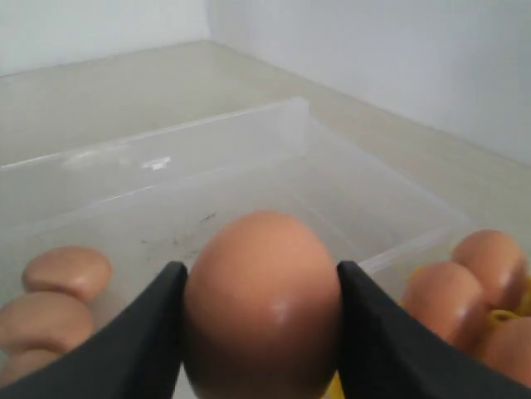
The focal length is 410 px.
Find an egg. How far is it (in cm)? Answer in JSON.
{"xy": [262, 293], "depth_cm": 9.1}
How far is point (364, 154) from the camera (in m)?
0.36
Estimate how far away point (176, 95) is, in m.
0.68
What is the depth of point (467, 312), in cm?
21.5
